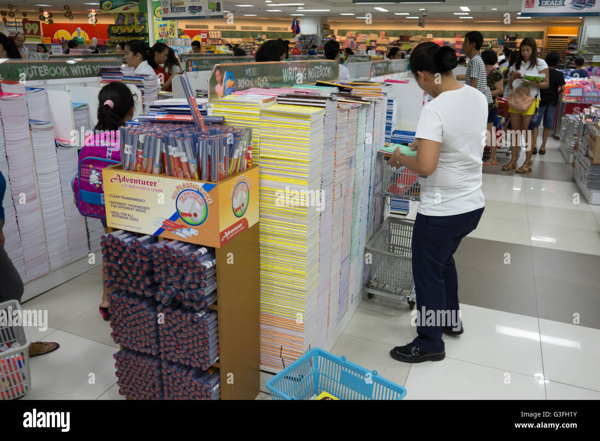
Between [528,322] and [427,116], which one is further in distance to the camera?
[528,322]

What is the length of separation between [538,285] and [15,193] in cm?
412

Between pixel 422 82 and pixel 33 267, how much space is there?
10.0ft

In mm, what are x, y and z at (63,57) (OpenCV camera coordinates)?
(-4017, -2771, 7801)

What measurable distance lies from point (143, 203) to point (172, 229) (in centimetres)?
18

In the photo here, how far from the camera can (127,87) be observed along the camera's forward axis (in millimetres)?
3123

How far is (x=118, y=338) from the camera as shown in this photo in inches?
85.8

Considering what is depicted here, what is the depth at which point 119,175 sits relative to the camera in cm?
205

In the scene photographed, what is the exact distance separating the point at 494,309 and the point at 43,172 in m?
3.57

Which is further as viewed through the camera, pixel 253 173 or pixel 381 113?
pixel 381 113

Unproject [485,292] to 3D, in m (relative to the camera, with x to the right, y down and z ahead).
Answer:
(1.50, 0.58, 3.70)

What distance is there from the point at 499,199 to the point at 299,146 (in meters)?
4.70

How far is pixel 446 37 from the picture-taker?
2461cm

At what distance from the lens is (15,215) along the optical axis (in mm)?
3316

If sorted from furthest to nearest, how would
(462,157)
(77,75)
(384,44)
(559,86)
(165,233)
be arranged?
(384,44)
(559,86)
(77,75)
(462,157)
(165,233)

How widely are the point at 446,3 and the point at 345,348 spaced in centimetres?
1678

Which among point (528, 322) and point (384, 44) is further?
point (384, 44)

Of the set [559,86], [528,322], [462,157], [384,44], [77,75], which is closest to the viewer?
[462,157]

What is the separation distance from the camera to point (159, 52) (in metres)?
5.88

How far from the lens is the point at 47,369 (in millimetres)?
2711

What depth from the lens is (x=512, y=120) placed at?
7.00 metres

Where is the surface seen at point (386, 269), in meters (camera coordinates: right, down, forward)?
(0.65, 0.37, 3.49)

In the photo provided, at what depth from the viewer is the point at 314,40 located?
20766 millimetres
